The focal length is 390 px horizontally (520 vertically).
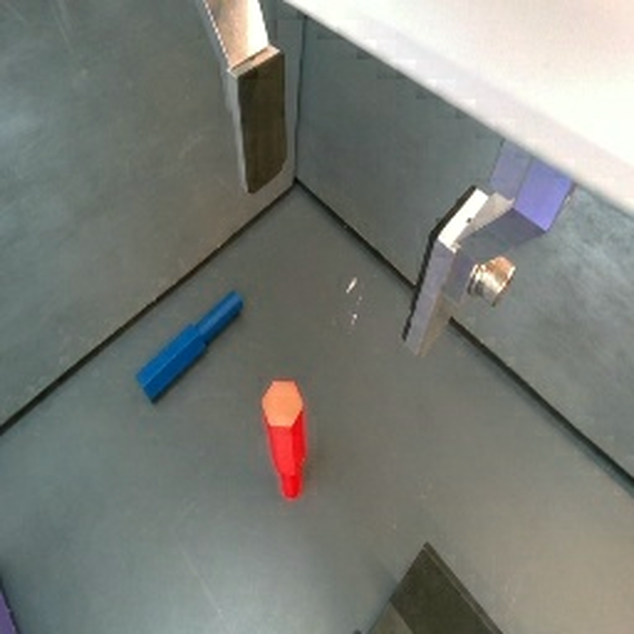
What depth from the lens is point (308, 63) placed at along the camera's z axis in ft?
1.401

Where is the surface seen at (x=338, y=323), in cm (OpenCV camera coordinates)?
(2.6, 0.2, 35.7)

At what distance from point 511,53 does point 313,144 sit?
381 millimetres

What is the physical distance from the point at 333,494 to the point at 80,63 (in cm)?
33.2

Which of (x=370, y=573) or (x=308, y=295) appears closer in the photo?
(x=370, y=573)

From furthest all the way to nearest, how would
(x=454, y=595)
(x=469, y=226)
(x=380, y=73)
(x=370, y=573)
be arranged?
(x=380, y=73)
(x=370, y=573)
(x=454, y=595)
(x=469, y=226)

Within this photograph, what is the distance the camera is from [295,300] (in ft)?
1.212

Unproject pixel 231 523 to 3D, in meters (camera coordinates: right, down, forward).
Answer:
(-0.056, 0.110, 0.277)

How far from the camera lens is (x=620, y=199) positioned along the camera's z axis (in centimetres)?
6.0

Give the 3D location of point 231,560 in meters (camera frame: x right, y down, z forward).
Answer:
(-0.054, 0.125, 0.265)

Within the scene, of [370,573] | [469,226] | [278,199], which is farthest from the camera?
[278,199]

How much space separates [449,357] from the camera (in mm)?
340

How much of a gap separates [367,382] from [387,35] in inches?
10.61

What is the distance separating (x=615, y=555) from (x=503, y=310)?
0.492ft

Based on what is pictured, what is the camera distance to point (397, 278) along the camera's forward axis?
15.02 inches

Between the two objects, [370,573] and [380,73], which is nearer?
[370,573]

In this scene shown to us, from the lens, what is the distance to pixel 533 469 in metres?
0.294

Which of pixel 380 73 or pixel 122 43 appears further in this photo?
pixel 380 73

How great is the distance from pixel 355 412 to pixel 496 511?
116mm

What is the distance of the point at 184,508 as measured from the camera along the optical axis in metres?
0.281

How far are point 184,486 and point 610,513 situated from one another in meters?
0.312

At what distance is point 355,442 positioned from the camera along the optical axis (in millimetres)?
305

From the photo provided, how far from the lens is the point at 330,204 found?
1.374 feet
